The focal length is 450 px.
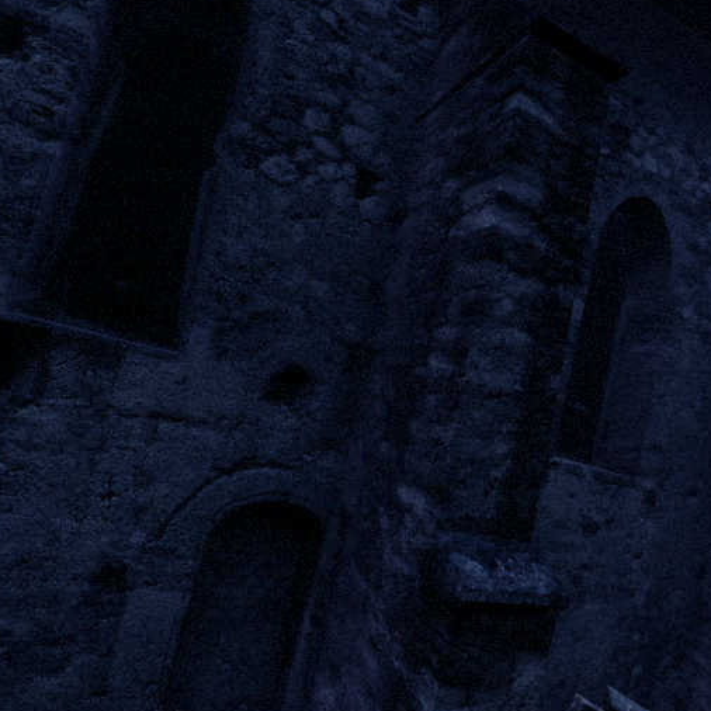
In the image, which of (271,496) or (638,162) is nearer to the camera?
(271,496)

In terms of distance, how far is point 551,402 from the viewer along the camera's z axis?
8.33 feet

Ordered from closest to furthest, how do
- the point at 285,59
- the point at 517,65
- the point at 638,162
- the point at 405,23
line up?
the point at 517,65, the point at 285,59, the point at 405,23, the point at 638,162

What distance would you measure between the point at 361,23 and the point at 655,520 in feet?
17.4

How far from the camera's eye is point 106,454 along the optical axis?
2.77 meters

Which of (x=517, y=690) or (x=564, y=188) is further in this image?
(x=564, y=188)

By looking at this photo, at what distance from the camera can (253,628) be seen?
321 centimetres

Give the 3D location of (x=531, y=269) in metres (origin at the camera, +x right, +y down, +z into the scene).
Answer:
(0.94, -0.47, 2.47)

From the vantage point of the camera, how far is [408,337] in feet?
9.55

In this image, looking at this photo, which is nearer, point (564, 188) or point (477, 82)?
point (564, 188)

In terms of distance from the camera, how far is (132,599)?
9.45 feet

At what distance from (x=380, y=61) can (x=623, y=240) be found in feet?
10.7

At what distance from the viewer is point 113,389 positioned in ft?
9.05

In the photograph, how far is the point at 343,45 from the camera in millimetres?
3231

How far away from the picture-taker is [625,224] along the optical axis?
4965 mm

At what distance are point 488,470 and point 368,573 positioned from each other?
0.98 meters

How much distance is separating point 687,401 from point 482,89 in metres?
3.99

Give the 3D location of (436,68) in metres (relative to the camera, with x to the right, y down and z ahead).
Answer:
(0.60, -2.17, 3.36)

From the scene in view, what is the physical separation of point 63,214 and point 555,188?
308 cm

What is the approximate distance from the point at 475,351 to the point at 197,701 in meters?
3.01

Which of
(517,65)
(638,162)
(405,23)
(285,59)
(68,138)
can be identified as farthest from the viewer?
(638,162)

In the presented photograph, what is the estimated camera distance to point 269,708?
3.29 m

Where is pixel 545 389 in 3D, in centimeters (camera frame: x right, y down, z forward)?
(102, 18, 252)
